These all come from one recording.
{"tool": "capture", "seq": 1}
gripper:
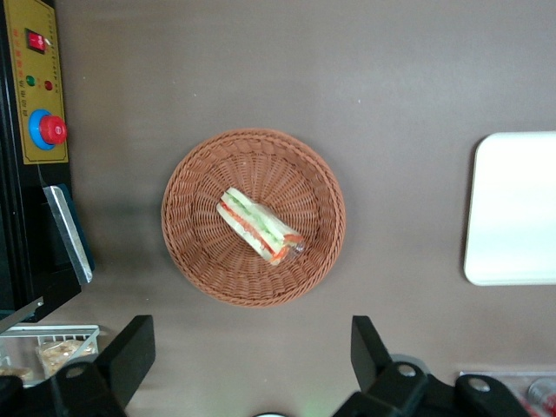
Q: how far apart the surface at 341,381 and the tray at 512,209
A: 44.9 cm.
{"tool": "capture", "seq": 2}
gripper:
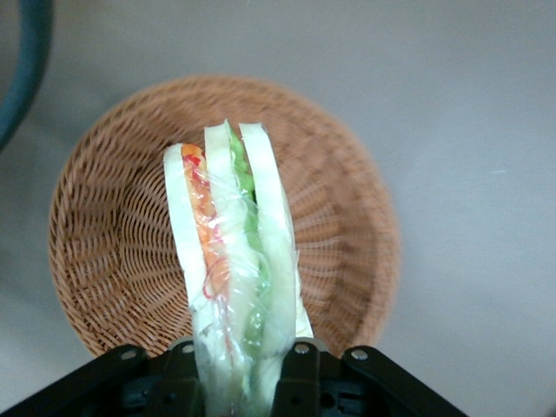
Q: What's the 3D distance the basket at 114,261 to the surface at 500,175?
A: 37.0 cm.
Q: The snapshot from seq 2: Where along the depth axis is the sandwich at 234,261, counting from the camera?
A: 11.6 cm.
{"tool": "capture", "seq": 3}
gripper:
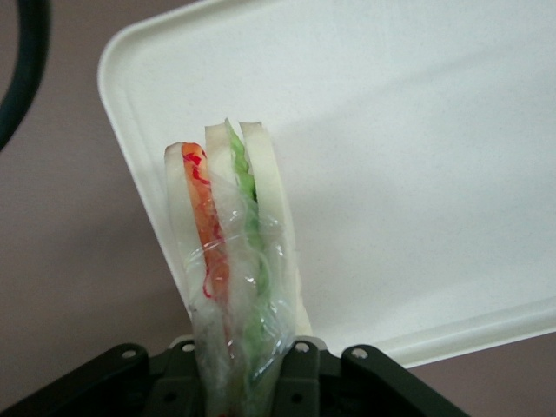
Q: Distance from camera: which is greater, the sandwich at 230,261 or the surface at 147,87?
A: The surface at 147,87.
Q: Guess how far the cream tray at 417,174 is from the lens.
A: 21.7 cm.
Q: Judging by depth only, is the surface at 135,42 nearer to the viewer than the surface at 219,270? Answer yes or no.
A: No.
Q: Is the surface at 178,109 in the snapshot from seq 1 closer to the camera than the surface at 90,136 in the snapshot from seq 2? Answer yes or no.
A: No.
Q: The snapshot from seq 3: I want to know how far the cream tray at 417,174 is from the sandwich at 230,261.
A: 15.1 cm.
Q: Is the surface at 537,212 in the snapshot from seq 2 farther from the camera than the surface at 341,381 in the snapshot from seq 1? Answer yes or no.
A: No.
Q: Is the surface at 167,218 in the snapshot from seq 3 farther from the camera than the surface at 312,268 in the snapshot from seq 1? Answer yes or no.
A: No.
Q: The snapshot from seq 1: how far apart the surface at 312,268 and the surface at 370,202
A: 15.2 cm.
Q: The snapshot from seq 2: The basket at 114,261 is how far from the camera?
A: 32.6 cm.
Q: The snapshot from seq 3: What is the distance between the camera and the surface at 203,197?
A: 13.0 cm.
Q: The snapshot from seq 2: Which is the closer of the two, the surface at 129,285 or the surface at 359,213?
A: The surface at 359,213.
